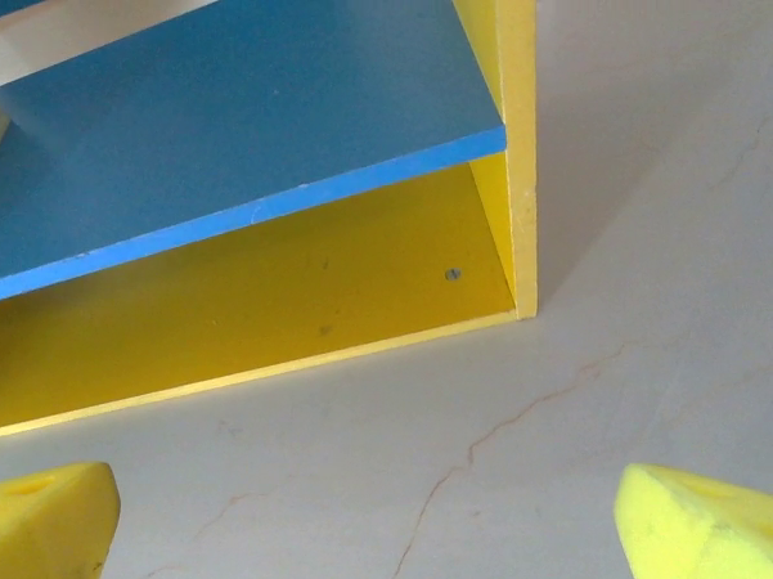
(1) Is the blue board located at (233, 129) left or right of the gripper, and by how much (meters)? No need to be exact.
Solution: 0.06 left
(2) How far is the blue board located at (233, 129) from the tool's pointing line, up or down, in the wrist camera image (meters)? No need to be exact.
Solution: 0.04 up
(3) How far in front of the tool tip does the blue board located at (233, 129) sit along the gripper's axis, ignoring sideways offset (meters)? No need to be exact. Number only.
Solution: 0.18
